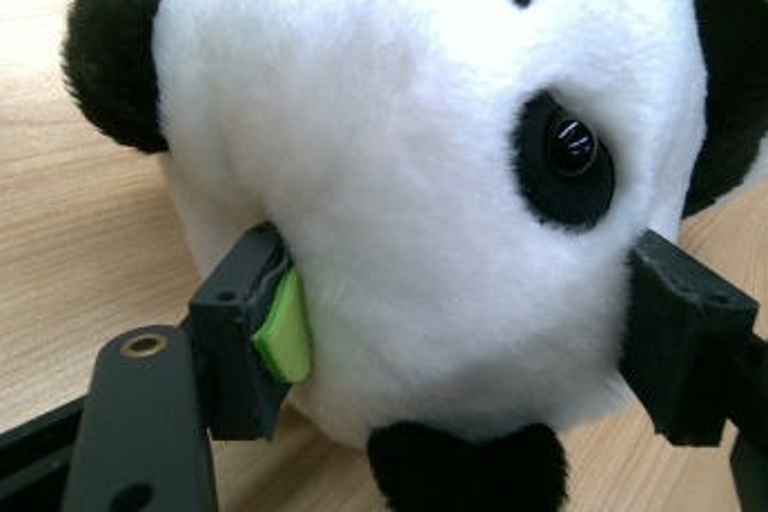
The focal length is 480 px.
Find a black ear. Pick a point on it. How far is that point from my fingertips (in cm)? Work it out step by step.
Where the fingertips would meet: at (440, 272), depth ≈ 11.2 cm
Black ear: at (110, 70), depth ≈ 10.0 cm
Ahead = object depth - fingertip depth = 10.0 - 11.2 = -1.2 cm
Right of the fingertips ≈ -7.0 cm
Down from the fingertips ≈ -4.3 cm
Straight-line distance = √(ahead² + right² + down²) = √((-1.2)² + (-7.0)² + (-4.3)²) = 8.3 cm
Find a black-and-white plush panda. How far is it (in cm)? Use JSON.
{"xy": [453, 123], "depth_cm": 7.8}
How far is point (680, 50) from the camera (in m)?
0.082
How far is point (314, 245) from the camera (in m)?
0.085
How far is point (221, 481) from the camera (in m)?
0.111
